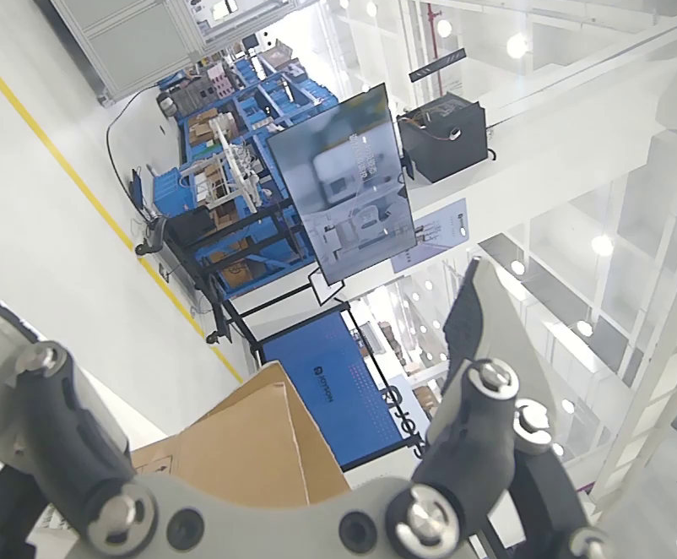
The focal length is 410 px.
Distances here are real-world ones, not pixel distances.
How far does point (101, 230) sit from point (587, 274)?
5.39m

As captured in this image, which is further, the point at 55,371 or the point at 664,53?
the point at 664,53

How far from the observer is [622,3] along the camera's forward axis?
11.381 feet

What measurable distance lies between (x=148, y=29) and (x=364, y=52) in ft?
16.32

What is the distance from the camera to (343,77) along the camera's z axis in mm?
6841

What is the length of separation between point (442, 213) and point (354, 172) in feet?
4.30

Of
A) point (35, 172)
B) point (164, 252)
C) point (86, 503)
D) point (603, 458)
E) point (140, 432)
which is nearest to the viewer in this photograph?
point (86, 503)

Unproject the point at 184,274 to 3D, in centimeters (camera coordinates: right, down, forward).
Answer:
(-121.8, -3.0, 309.0)

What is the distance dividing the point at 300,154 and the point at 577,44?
351.4 centimetres

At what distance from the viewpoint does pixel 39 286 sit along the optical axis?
1405 millimetres

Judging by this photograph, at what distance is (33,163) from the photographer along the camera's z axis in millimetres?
1601

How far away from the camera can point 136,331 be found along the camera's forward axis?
2.05m

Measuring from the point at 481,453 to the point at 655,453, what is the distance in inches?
303.68

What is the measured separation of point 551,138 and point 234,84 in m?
3.65

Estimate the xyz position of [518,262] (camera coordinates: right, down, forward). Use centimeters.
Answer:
(249.5, -25.3, 601.2)

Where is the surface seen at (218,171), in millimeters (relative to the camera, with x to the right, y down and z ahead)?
(-1007, -905, 3255)

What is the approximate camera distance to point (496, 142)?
3.41 m

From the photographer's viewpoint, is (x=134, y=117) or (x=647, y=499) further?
(x=647, y=499)

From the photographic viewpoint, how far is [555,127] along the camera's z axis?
3.35 meters

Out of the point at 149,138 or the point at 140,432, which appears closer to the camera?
the point at 140,432

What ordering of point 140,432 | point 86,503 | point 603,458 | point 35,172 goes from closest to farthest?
point 86,503
point 140,432
point 35,172
point 603,458

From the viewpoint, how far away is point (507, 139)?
11.164ft

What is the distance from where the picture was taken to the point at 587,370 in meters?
5.85
